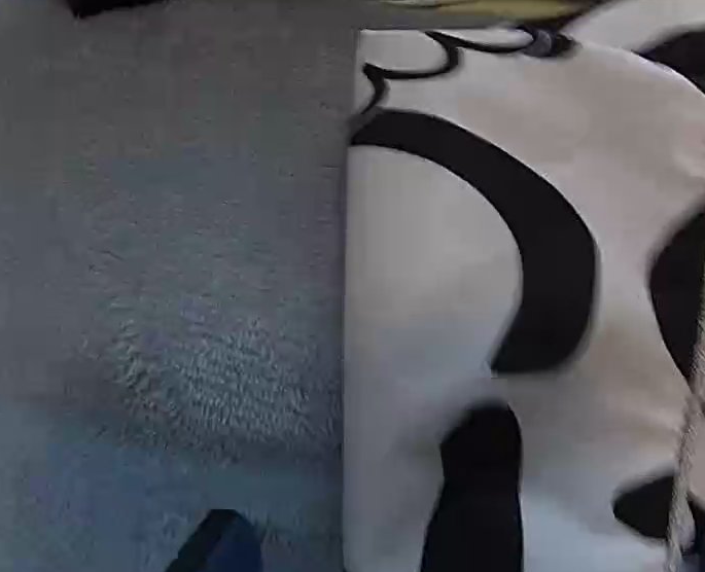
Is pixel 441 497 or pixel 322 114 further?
pixel 322 114

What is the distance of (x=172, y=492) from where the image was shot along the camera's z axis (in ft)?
0.38

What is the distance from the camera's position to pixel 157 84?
0.16 meters

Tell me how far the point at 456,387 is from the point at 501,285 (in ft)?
0.06

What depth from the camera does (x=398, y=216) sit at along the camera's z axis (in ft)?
0.38

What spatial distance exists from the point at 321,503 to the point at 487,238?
0.06 m

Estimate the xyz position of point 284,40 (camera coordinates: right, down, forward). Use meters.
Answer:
(-0.020, -0.065, 0.160)

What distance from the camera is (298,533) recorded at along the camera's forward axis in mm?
111

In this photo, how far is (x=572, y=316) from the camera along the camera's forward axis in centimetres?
10.3

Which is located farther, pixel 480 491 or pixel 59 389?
pixel 59 389

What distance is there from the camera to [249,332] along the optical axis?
0.418ft

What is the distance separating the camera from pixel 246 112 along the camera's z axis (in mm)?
151

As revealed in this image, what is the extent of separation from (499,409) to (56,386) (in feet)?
0.30

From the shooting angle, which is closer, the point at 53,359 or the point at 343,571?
the point at 343,571

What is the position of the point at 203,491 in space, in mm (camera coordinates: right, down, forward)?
(-30, 38, 115)

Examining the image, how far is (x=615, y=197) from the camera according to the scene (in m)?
0.11
